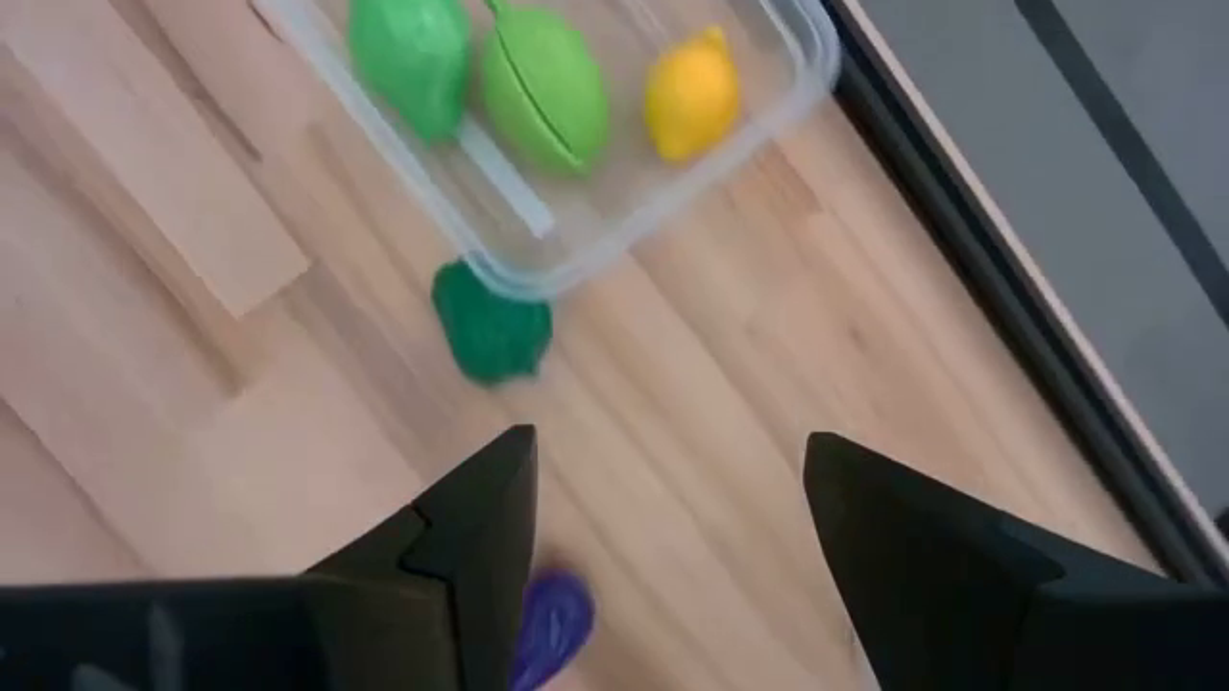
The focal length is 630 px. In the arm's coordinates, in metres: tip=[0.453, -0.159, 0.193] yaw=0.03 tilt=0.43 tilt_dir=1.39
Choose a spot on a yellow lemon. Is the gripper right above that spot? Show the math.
Yellow lemon: at (694, 77)
Where the gripper would land: (594, 411)
Gap right in the image ≈ 0.039 m
Gap up in the image ≈ 0.144 m
Image right, in the arm's axes = (cos(yaw), sin(yaw)) = (cos(0.03), sin(0.03)) = (1.000, 0.030)
Image up, in the arm's axes = (-sin(yaw), cos(yaw)) = (-0.030, 1.000)
Move = gap right × image right + gap up × image up = 0.039 × (1.000, 0.030) + 0.144 × (-0.030, 1.000) = (0.035, 0.145) m
Target = tip + move = (0.453, -0.159) + (0.035, 0.145) = (0.488, -0.014) m
Length of the move = √(0.035² + 0.145²) = 0.149 m
Lined up (within 0.02 m)? 0.149 ≥ 0.02, so no
